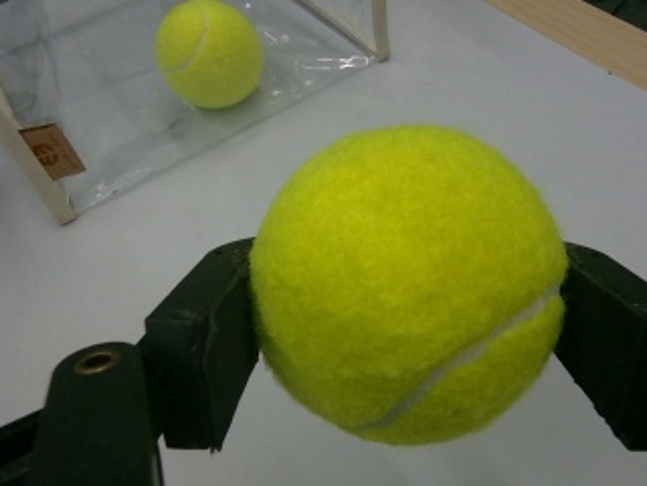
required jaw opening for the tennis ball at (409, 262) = 0.059 m.
